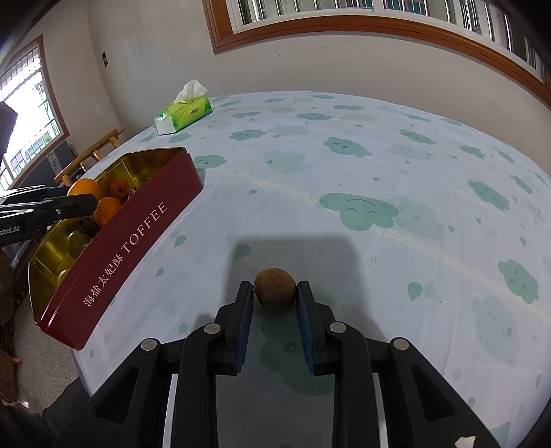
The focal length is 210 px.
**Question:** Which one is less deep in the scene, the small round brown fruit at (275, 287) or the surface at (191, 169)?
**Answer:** The small round brown fruit at (275, 287) is the nearer one.

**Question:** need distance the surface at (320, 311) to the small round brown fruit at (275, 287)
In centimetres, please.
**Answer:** My estimate is 3.1 cm.

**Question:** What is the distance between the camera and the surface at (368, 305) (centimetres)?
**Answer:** That's 11.4 cm.

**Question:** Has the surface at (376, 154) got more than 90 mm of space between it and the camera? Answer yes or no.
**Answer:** Yes.

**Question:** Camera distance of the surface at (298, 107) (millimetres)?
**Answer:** It's roughly 396 mm from the lens.

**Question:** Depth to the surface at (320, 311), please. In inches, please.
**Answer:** Roughly 3.5 in from the viewpoint.

